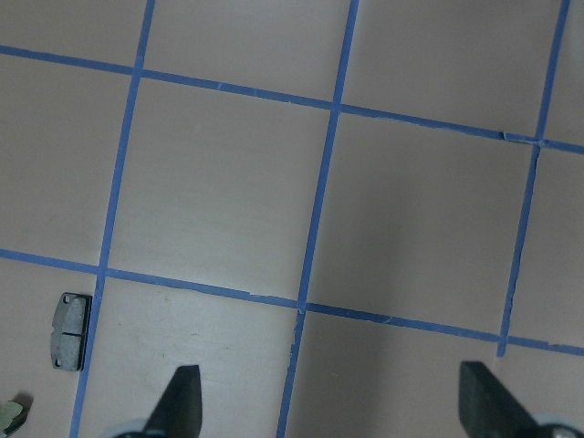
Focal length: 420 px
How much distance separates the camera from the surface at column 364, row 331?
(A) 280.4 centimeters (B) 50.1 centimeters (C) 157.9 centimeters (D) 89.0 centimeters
B
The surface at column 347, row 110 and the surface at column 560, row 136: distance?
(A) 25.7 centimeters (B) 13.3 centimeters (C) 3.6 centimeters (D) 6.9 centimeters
A
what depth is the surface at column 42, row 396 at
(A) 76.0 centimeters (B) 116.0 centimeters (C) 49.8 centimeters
C
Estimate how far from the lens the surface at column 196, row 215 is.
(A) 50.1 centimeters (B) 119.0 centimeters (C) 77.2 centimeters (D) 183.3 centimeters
A
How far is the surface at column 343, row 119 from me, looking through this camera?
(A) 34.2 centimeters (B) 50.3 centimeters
B
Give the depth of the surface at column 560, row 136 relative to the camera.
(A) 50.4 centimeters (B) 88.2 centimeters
A
